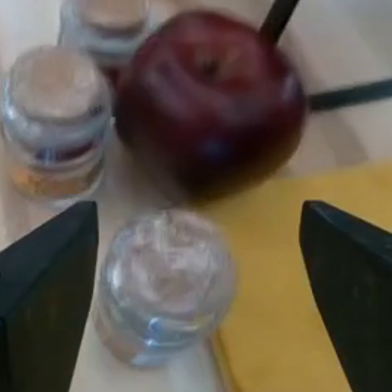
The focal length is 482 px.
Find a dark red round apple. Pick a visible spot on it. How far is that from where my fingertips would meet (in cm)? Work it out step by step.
Where the fingertips would meet: pixel (204, 225), depth ≈ 10.9 cm
Dark red round apple: pixel (212, 99), depth ≈ 15.2 cm
Ahead = object depth − fingertip depth = 15.2 − 10.9 = 4.3 cm
Right of the fingertips ≈ 0.7 cm
Down from the fingertips ≈ -3.2 cm
Distance = √(ahead² + right² + down²) = √(4.3² + 0.7² + (-3.2)²) = 5.4 cm
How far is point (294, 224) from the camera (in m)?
0.20
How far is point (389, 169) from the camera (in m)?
0.23
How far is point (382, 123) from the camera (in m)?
0.25
